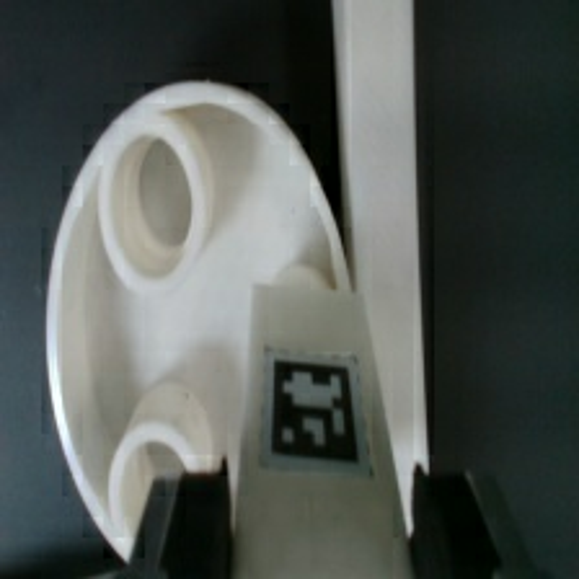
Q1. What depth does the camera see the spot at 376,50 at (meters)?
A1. 0.125 m from the camera.

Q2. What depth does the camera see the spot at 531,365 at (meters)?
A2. 0.170 m from the camera.

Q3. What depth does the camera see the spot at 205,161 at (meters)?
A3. 0.139 m from the camera.

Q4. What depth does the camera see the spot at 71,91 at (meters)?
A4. 0.153 m from the camera.

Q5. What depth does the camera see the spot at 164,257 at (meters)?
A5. 0.144 m from the camera.

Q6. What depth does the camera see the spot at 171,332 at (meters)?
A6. 0.159 m from the camera.

